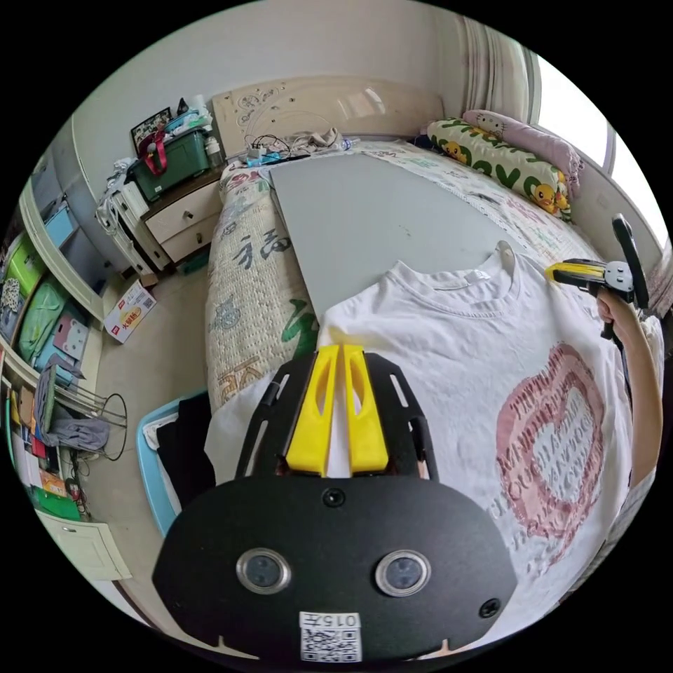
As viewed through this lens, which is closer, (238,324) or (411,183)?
(238,324)

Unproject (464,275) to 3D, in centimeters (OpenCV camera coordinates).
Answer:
(20.8, -11.2, 27.5)

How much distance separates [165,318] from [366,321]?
1.498 metres

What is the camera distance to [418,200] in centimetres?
42.6

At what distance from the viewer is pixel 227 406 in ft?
0.751

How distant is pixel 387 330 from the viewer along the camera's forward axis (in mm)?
223

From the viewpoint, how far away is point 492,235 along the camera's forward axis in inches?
13.56

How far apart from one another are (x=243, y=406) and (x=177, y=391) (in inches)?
38.35

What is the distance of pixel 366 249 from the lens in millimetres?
318

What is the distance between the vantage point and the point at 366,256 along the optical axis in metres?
0.308

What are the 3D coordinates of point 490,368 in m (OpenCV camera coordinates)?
(0.187, 0.031, 0.199)

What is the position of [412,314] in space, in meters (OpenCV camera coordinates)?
(0.096, -0.037, 0.242)

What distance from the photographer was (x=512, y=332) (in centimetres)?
21.8

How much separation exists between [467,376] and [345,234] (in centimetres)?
32.0

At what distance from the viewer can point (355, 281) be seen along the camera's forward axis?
0.921ft

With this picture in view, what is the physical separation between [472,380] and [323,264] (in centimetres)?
27.1

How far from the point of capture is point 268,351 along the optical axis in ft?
0.844

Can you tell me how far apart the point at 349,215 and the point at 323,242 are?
4.80 inches

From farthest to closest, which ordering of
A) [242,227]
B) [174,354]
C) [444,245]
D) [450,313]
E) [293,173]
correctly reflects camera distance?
[174,354] → [293,173] → [242,227] → [444,245] → [450,313]

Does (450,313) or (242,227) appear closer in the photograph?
(450,313)

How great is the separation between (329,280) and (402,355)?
6.12 inches

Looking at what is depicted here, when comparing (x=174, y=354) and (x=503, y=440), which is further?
(x=174, y=354)

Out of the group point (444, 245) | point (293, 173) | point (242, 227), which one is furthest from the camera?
point (293, 173)
